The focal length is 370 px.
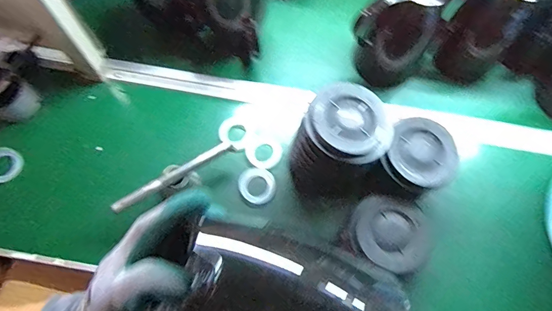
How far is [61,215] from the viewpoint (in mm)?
751

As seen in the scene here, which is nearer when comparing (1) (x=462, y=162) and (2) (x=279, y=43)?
(1) (x=462, y=162)

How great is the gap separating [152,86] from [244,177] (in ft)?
0.87

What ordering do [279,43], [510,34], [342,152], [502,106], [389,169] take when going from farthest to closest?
[279,43]
[502,106]
[510,34]
[389,169]
[342,152]

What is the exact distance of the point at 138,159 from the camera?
762mm

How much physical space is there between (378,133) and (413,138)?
0.09m

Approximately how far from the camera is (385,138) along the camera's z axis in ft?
1.69

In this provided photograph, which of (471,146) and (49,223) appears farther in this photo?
(49,223)

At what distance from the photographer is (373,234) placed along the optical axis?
0.55 meters

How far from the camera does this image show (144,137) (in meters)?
0.75

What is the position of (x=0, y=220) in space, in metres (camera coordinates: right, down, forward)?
(-0.511, 0.121, 0.702)

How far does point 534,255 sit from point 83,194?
2.698ft

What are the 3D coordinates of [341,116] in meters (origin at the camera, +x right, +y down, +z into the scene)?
(0.091, -0.054, 0.511)

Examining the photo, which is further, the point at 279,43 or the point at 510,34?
the point at 279,43

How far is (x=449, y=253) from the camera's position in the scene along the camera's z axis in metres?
0.63

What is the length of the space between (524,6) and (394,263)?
0.45 m

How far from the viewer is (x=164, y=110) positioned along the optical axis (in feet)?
2.43

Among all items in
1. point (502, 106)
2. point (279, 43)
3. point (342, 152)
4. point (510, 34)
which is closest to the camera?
point (342, 152)

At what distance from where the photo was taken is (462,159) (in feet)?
2.08

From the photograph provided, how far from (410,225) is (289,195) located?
19.4 cm

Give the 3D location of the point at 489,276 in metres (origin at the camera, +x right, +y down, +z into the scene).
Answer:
(0.352, 0.199, 0.608)

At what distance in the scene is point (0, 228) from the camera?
706 mm

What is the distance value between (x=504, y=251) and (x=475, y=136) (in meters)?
0.20
